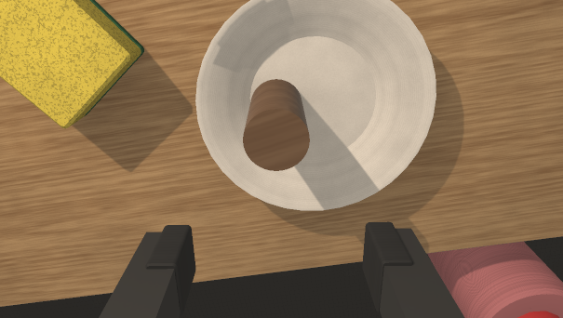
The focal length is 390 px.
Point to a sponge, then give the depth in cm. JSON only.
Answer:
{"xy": [26, 20], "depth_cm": 21.6}

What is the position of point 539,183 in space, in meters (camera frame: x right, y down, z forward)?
(0.194, 0.019, 0.297)

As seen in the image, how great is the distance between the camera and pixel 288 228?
311 mm

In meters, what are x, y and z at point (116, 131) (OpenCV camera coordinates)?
(-0.118, -0.020, 0.275)

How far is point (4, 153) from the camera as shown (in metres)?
0.281

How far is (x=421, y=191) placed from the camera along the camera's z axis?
29.8cm

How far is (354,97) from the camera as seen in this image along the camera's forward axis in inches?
10.35

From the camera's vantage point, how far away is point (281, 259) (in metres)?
0.324

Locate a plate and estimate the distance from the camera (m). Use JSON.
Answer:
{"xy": [338, 83], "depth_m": 0.259}

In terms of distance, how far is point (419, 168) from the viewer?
11.44 inches

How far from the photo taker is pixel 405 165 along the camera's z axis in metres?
0.265

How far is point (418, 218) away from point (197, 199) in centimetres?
17.4

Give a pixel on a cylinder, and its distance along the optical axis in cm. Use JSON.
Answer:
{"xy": [275, 126], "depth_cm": 20.0}

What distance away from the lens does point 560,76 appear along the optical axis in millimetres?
263

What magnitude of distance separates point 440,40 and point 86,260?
320mm

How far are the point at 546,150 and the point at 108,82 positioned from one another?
30.5cm
